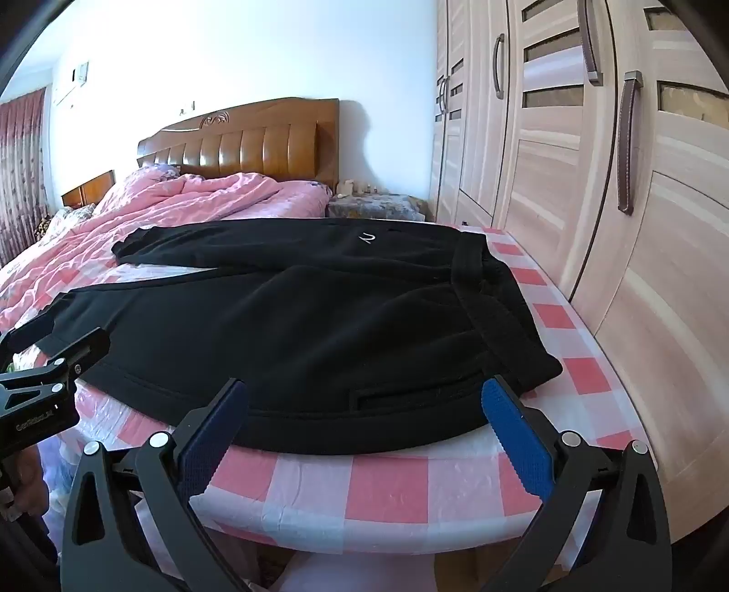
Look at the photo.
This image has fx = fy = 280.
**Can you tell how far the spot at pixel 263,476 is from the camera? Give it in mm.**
Somewhere near 176mm.

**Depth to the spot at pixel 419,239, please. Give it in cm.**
49.1cm or so.

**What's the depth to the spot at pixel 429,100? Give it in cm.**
Roughly 146.2cm from the viewpoint.

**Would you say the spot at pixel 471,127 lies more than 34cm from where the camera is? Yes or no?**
yes

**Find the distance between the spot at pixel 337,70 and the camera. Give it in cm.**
I'd estimate 138.9cm.

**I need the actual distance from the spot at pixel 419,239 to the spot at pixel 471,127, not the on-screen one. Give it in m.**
Approximately 0.678m.

